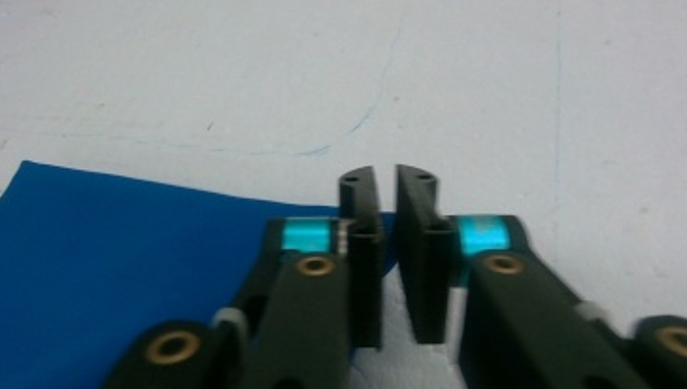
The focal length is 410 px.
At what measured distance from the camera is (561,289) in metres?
0.07

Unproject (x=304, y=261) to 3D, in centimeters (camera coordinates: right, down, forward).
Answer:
(-0.7, 1.2, 7.3)

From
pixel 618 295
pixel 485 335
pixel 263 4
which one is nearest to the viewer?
pixel 485 335

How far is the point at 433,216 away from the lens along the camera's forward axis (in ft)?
0.28

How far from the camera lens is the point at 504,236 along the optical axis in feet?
0.27

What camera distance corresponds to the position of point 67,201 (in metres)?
0.18

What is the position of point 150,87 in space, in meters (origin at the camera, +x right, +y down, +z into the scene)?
(-0.104, -0.057, 0.221)

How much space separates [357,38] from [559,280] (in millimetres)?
167

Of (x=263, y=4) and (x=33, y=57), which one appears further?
(x=33, y=57)

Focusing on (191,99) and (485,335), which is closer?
(485,335)

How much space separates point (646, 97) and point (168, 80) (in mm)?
218

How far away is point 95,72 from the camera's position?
0.24 metres

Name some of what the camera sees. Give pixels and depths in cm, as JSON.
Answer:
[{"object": "blue cloth", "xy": [85, 291], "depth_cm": 15.0}]

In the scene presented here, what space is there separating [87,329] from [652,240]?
17.7 cm

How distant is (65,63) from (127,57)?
4.8cm

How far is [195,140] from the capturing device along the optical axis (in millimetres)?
187

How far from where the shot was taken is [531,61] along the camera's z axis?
17.2cm

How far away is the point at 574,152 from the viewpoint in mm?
142
